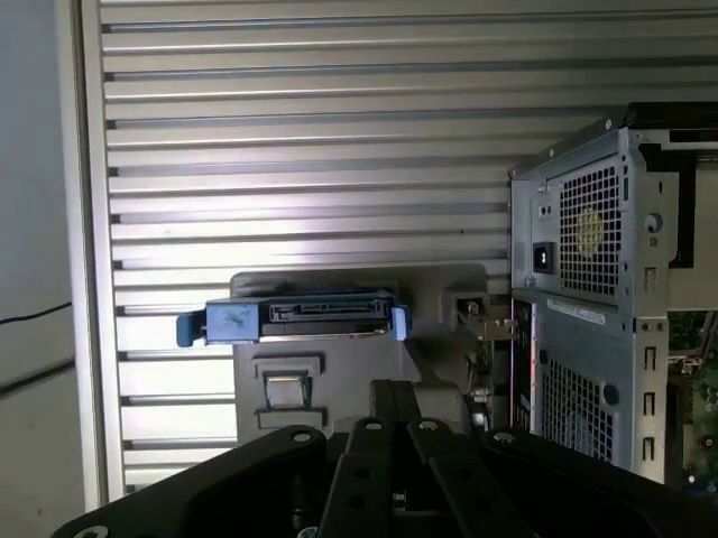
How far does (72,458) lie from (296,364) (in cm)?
120.4

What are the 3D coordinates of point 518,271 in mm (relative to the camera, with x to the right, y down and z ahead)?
(132, -2, 367)

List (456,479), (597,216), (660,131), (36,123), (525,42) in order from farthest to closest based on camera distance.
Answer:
1. (36,123)
2. (525,42)
3. (597,216)
4. (660,131)
5. (456,479)

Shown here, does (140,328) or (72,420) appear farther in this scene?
(72,420)

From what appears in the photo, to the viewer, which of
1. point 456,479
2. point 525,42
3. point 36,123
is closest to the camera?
point 456,479

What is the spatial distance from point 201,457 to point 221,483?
1.115 feet

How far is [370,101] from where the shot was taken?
370 mm

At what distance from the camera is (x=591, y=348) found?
24.5cm

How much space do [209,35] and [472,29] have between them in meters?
0.220

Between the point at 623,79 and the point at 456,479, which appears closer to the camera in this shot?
the point at 456,479

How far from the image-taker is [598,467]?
0.094 m

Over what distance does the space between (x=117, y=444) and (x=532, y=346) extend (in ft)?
1.171

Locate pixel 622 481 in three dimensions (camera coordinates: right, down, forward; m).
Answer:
(0.053, 0.042, 0.088)

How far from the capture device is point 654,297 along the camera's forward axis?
20.8 cm

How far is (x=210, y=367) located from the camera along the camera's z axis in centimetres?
38.2

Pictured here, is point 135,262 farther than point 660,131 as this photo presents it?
Yes

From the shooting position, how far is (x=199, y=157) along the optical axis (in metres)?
0.373

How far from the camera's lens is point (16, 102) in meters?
1.128

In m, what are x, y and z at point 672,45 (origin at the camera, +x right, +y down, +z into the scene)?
(0.261, -0.191, 0.366)

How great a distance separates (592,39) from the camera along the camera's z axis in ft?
1.203

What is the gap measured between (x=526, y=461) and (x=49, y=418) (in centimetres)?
146.0

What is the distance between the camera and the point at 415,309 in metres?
0.373

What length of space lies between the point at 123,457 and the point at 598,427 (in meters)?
0.376
